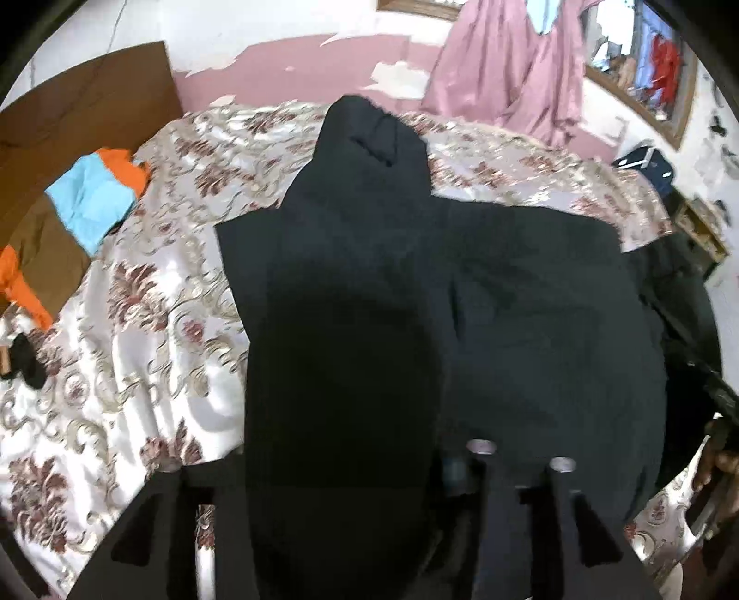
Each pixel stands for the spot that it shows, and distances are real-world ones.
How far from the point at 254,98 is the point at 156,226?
0.859 m

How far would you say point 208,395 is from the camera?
23.1cm

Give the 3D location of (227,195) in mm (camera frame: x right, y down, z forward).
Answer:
(-273, -252, 482)

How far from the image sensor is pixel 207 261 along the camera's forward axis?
1.267 ft

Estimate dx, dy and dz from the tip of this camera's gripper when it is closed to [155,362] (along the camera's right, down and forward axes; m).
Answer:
(-0.260, 0.015, 0.152)

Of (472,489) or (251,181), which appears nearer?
(472,489)

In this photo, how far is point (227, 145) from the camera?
0.654 meters

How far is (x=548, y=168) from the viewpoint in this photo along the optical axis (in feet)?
2.215

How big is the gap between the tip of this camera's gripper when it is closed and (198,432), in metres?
0.194

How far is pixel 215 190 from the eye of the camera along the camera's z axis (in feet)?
1.650

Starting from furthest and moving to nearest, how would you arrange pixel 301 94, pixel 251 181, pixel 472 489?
pixel 301 94 > pixel 251 181 > pixel 472 489

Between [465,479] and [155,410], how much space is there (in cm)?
32.6

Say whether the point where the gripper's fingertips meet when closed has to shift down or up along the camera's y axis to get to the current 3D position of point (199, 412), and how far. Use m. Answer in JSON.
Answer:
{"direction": "down", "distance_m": 0.051}

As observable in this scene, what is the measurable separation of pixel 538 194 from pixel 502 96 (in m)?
0.680

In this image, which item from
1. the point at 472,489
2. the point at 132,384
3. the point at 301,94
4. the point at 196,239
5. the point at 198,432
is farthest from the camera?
the point at 301,94

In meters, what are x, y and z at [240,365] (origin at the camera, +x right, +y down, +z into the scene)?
(-0.107, 0.038, 0.227)

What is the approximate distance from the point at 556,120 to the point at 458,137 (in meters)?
0.584

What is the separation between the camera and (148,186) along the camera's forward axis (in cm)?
49.8

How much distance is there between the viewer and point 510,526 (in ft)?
0.144

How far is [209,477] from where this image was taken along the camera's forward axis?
0.064 meters

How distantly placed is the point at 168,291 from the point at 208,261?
0.080 meters

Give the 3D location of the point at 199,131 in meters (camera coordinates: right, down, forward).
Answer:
(-0.571, -0.658, 0.696)

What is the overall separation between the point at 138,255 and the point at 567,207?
820 mm

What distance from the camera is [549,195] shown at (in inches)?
18.74

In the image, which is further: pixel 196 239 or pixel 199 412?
pixel 196 239

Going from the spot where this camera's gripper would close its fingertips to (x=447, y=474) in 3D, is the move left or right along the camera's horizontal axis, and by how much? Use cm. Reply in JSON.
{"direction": "right", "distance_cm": 2.3}

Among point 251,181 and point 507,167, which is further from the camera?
point 507,167
